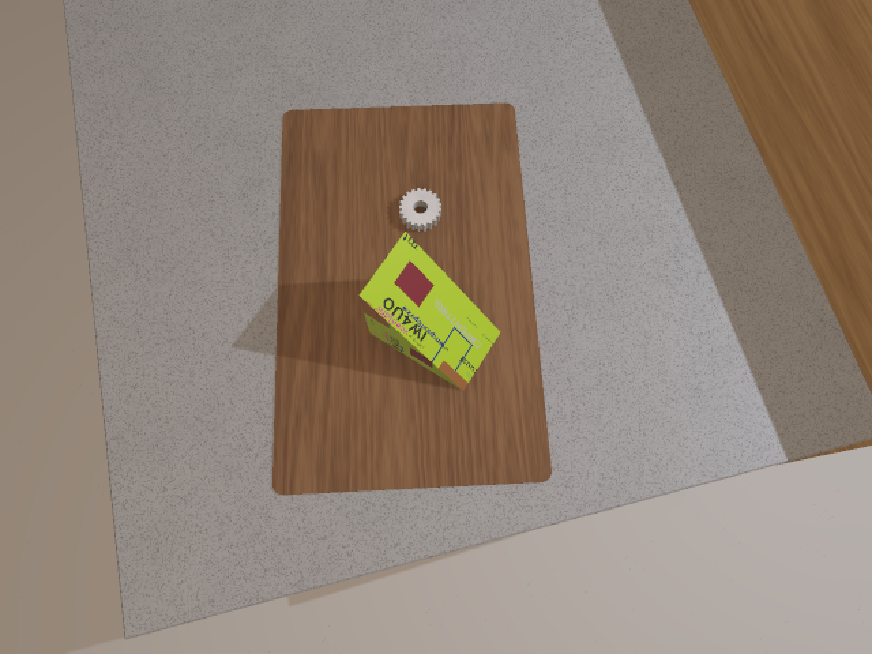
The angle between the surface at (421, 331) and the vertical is 46°.
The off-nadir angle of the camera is 18°.
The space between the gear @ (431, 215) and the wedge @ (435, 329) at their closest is 6 cm.
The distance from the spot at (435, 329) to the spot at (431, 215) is 16 cm.
